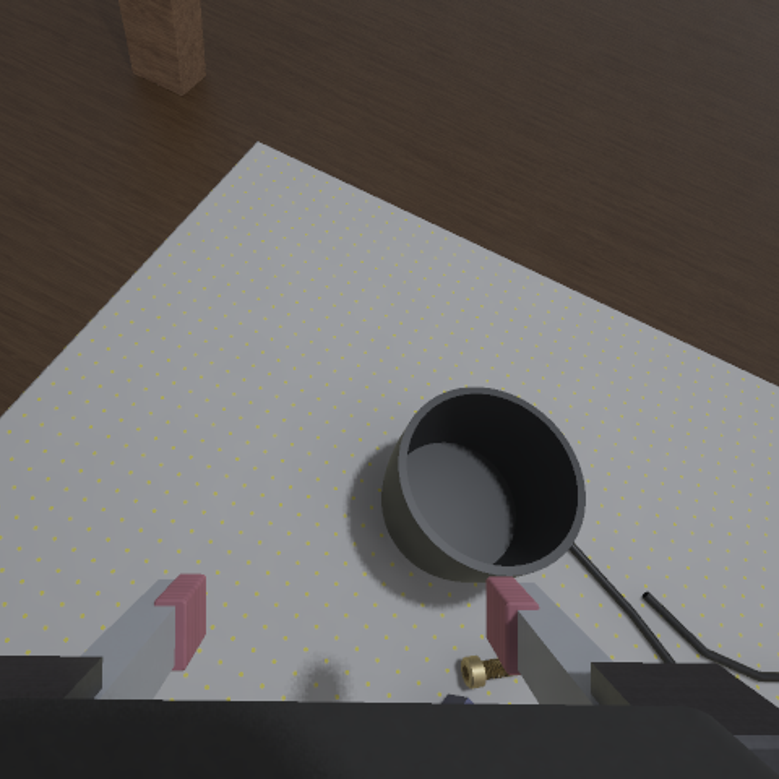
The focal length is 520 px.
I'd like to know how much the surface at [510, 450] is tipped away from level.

roughly 84 deg

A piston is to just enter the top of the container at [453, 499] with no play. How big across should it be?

roughly 7.5 cm

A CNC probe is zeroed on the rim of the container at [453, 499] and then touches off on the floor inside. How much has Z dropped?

roughly 5.0 cm

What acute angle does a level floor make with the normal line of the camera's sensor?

roughly 59 deg

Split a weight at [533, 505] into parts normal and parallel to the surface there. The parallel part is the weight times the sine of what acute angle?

roughly 83 deg

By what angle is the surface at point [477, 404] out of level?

roughly 89 deg

